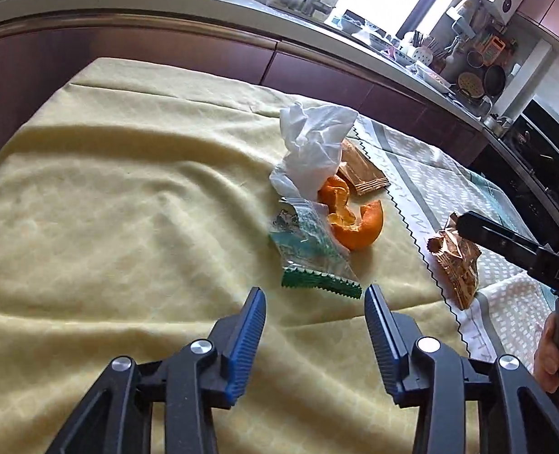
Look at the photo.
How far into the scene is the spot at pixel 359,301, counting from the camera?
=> 6.9 in
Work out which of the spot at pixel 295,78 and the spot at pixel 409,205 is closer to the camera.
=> the spot at pixel 409,205
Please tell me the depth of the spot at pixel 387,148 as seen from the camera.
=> 15.1 in
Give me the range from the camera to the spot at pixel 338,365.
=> 5.5 in
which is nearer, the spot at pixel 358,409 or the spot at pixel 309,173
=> the spot at pixel 358,409
